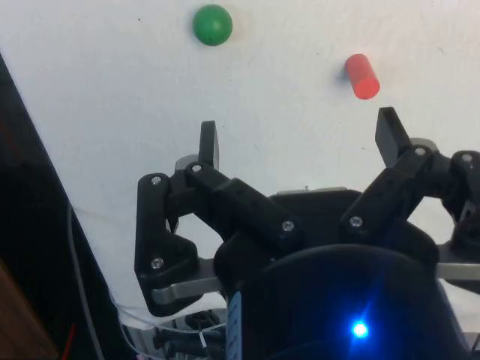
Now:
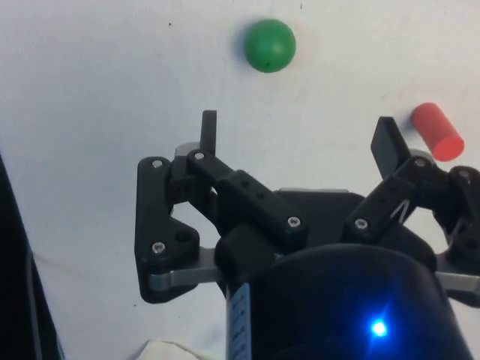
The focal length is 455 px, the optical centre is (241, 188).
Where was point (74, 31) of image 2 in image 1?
[73, 34]
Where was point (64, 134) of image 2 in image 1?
[80, 114]
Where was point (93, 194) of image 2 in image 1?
[110, 160]
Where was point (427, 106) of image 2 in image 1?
[357, 57]
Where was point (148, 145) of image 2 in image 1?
[143, 115]
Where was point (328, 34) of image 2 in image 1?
[259, 10]
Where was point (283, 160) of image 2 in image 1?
[250, 116]
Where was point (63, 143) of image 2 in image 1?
[81, 121]
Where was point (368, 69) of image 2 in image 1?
[299, 32]
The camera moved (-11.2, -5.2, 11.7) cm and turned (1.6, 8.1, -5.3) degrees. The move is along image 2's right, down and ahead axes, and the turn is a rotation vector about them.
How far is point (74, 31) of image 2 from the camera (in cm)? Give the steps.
Same point in image 1: (73, 34)
Lens distortion: small
Corrected for the turn = (73, 34) rotated by (-1.6, -8.1, 5.3) degrees = (13, 20)
Disparity in x = 13 - 74 = -61 px
Pixels from centre = 13 - 241 = -228 px
Depth = (focal length × move right - pixels from centre × move ahead) / disparity = (455 × (-11.2) - (-228) × 11.7) / (-61) = (-5096 - (-2667.6)) / (-61) = -2428.4 / (-61) = 39.8 cm
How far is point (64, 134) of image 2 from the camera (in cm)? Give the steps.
Same point in image 1: (80, 114)
Lens distortion: small
Corrected for the turn = (80, 114) rotated by (-1.6, -8.1, 5.3) degrees = (12, 104)
Disparity in x = 12 - 64 = -52 px
Pixels from centre = 12 - 241 = -229 px
Depth = (focal length × move right - pixels from centre × move ahead) / disparity = (455 × (-11.2) - (-229) × 11.7) / (-52) = (-5096 - (-2679.3)) / (-52) = -2416.7 / (-52) = 46.5 cm
